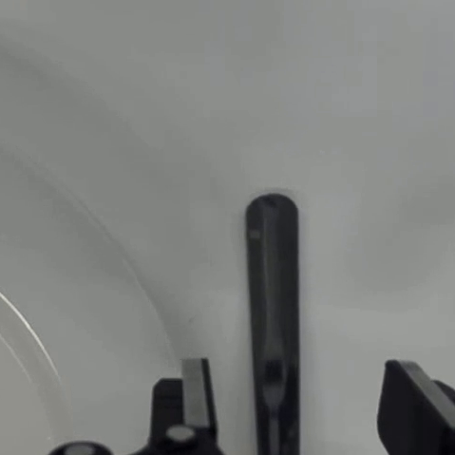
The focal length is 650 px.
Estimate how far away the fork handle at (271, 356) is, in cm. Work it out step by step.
Actual size ≈ 1.4 cm
Edges: (251, 357), (299, 356)
Size in pixels = √((299 - 251)² + (357 - 356)²) = 48 px
Distance = focal length · actual size / size in pixels = 650 · 1.4 / 48 = 19.0 cm
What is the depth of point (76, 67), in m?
0.201
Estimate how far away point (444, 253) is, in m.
0.195
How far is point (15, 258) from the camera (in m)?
0.201
